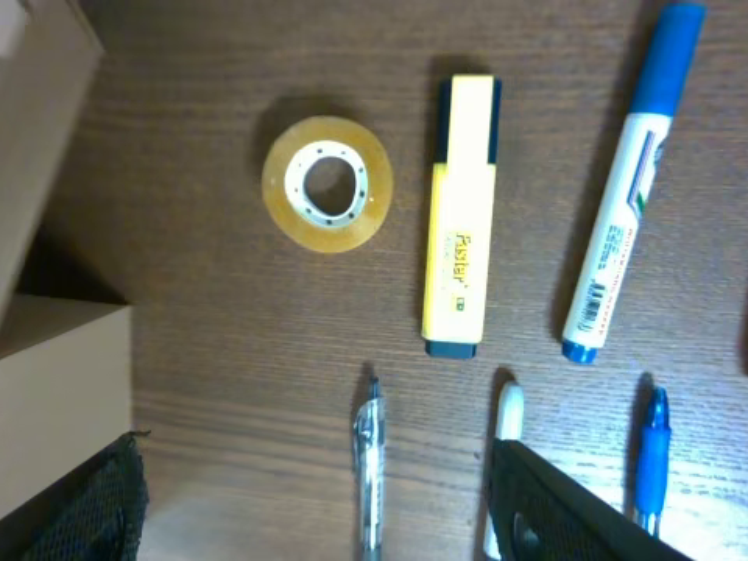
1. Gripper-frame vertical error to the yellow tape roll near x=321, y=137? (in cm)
Up: 3.8 cm.
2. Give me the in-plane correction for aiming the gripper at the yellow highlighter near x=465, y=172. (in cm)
Right: 5.8 cm; up: 2.6 cm.
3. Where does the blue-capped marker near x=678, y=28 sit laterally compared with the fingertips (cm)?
Right: 13.1 cm.
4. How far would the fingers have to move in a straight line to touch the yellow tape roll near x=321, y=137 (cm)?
Approximately 14.7 cm.
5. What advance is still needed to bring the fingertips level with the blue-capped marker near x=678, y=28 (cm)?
Approximately 13.4 cm.
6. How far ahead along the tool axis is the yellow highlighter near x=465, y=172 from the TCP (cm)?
Approximately 13.2 cm.
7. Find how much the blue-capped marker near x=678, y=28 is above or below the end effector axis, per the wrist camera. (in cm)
Up: 7.8 cm.
